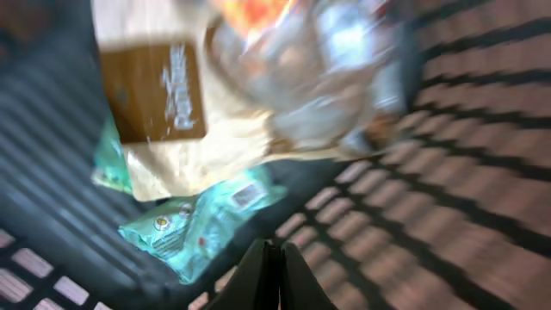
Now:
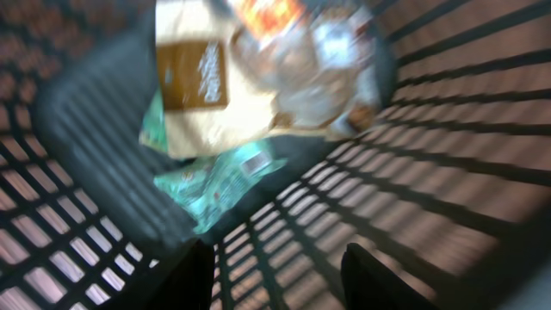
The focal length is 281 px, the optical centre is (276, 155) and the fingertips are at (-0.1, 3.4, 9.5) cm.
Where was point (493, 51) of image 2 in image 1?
out of view
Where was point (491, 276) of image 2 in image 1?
out of view
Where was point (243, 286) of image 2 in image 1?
out of view
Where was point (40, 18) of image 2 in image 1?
out of view
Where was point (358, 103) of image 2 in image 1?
[376, 111]
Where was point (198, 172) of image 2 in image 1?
[176, 216]
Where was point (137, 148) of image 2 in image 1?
[95, 184]
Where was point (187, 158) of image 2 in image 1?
[159, 198]
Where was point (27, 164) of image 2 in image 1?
out of view
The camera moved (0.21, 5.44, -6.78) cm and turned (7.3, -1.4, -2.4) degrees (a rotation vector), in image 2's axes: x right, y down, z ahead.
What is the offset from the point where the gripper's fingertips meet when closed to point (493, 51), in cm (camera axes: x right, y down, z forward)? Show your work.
In image 1: out of view, so can't triangulate
Depth by eye ~ 22.5 cm
Right of the camera ~ 17.7 cm
Down from the camera ~ -8.5 cm
From the fingertips = (right, down, depth) - fingertips = (17.7, -8.5, 22.5) - (-0.1, 3.4, 9.5) = (17.8, -11.9, 13.0) cm
If I closed now, would that point be between the fingertips? no
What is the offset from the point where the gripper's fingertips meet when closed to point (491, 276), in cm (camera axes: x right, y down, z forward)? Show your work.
In image 1: out of view, so can't triangulate
Depth by eye ~ 11.4 cm
Right of the camera = (x - centre x) * depth / focal length = (491 - 276) * 11.4 / 281 = 8.7 cm
Down from the camera = (y - centre y) * depth / focal length = (276 - 155) * 11.4 / 281 = 4.9 cm
From the fingertips = (right, down, depth) - fingertips = (8.7, 4.9, 11.4) - (-0.1, 3.4, 9.5) = (8.8, 1.5, 1.9) cm
If I closed now, would that point be between the fingertips? no
